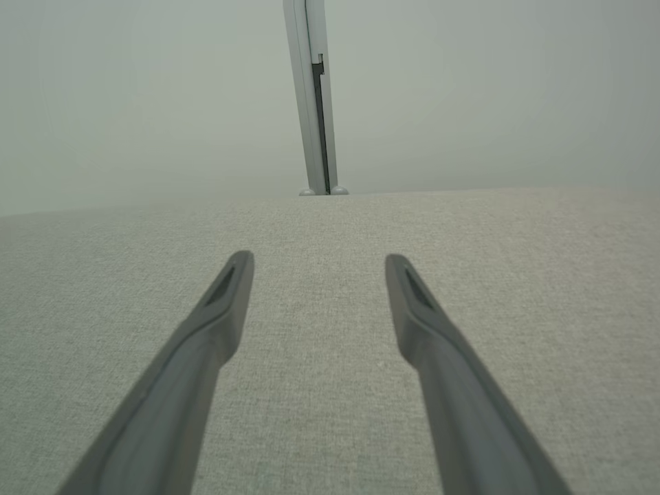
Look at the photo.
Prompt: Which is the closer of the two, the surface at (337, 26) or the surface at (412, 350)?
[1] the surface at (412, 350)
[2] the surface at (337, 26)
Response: 1

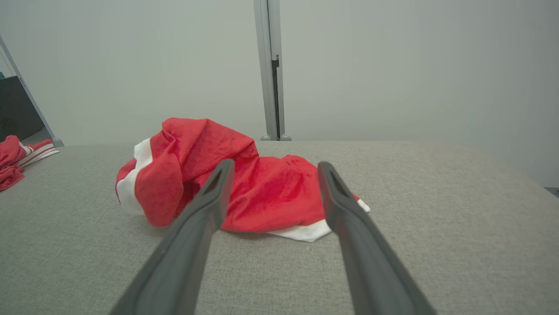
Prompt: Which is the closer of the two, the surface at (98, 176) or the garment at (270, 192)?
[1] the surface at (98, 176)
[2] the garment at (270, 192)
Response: 2

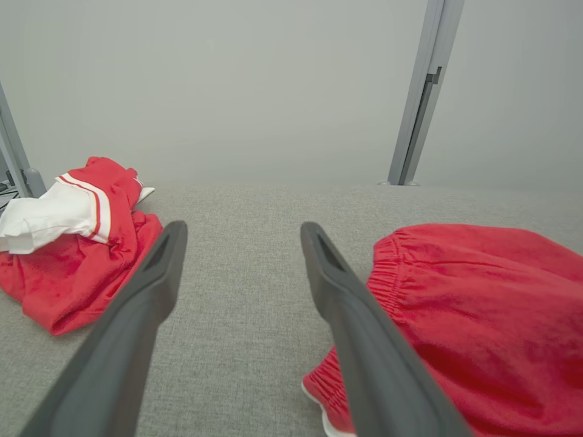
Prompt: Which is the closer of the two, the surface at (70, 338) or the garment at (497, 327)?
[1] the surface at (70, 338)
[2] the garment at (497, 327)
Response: 2

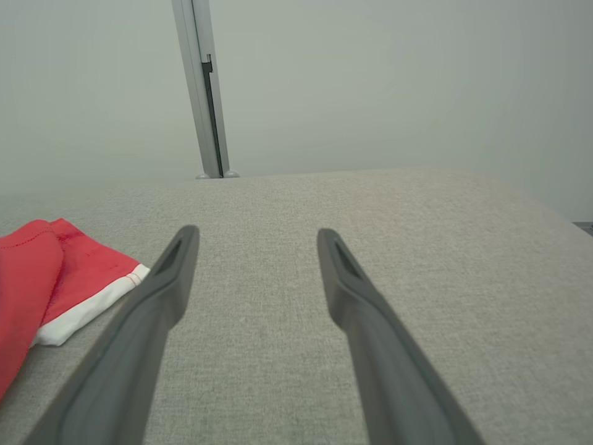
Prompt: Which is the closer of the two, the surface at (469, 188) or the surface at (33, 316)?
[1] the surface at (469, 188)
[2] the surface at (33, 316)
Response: 2

